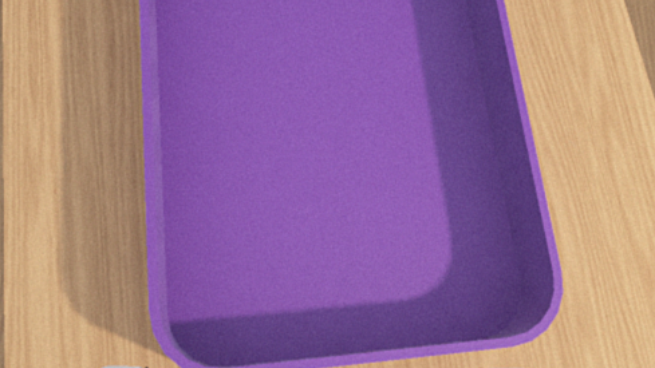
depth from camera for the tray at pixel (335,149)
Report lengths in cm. 34.7 cm
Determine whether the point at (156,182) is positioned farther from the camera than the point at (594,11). no
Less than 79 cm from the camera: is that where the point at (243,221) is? yes
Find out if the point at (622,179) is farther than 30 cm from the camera yes
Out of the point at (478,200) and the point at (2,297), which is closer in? the point at (2,297)
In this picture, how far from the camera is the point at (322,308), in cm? 32.3 cm
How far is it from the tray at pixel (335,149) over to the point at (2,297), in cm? 18.5 cm
